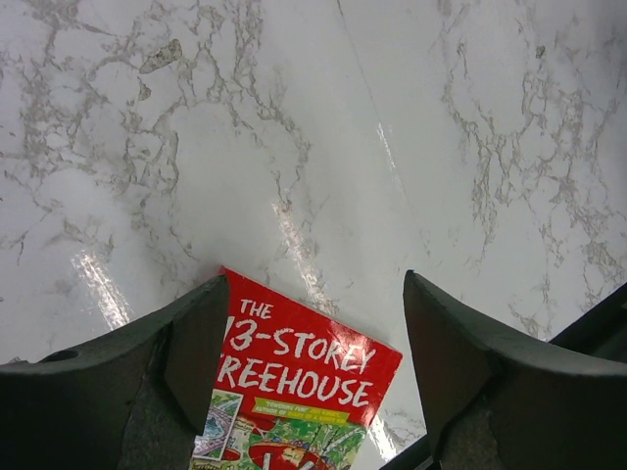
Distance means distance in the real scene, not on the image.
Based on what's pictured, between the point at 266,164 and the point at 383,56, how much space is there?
0.354ft

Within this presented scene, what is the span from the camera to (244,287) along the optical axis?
0.211 m

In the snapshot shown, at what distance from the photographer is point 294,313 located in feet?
0.727

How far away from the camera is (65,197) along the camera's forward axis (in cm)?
19.1

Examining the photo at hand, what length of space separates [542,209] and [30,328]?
0.357 m

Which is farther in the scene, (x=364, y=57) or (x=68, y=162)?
(x=364, y=57)

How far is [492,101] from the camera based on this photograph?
0.942 feet

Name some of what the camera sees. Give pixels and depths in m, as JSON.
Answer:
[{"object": "red book", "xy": [298, 387], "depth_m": 0.225}]

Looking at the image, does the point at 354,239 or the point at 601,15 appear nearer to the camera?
the point at 354,239

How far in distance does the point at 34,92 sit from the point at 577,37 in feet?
1.277

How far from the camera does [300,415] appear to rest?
0.743 ft

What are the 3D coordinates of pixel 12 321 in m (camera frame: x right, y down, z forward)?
(-0.151, 0.042, 0.187)

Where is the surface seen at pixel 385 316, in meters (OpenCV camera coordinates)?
(0.046, 0.055, 0.264)

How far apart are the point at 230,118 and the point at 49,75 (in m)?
0.089

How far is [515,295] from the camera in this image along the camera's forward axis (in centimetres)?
30.8

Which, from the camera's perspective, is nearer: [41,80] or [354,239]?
[41,80]

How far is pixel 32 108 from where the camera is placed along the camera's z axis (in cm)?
18.4

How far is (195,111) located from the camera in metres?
0.211
